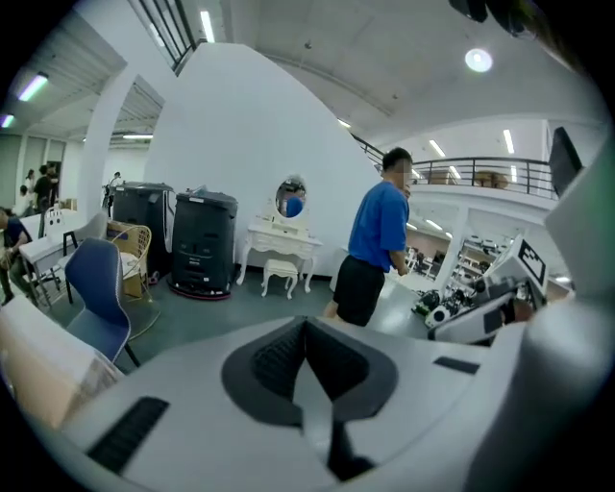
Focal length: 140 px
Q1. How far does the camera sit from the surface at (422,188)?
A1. 3.19 m

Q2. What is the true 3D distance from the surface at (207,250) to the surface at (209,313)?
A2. 0.60 m

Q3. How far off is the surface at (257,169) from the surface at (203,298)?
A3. 1.68 m

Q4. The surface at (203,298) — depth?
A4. 1.23 m

